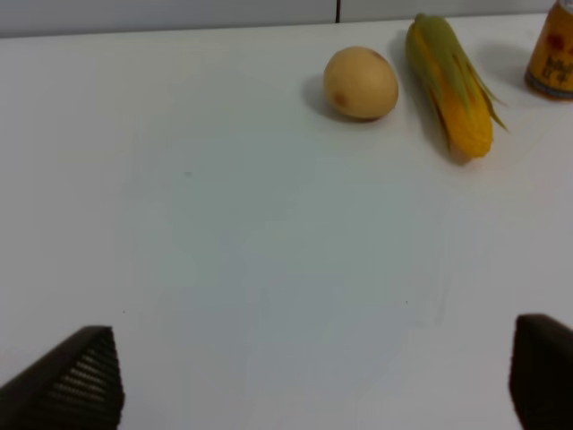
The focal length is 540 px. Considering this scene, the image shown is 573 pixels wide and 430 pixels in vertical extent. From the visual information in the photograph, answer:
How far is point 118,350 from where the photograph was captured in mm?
381

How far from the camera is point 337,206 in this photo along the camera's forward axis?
0.460 m

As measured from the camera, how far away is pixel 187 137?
518 millimetres

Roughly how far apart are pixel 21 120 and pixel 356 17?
373 millimetres

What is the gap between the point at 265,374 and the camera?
36.8cm

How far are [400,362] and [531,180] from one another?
21.2cm

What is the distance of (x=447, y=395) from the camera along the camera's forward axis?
0.356m

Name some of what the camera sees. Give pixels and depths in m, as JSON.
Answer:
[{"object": "orange can", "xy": [554, 58], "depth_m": 0.502}, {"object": "bare white table", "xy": [269, 252], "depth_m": 0.431}, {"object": "corn cob", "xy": [452, 85], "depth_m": 0.496}]

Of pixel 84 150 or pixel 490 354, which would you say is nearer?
pixel 490 354

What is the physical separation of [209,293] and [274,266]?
0.053 m

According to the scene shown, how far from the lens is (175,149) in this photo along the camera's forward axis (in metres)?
0.508

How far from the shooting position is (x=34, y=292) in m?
0.412

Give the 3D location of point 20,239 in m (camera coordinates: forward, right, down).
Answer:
(0.445, -0.215, 0.022)

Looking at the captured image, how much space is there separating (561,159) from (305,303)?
0.271m

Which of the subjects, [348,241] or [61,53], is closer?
[348,241]

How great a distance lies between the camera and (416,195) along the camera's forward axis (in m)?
0.466

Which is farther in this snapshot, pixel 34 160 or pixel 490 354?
pixel 34 160

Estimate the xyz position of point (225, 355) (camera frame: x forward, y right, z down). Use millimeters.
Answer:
(377, -42, 99)
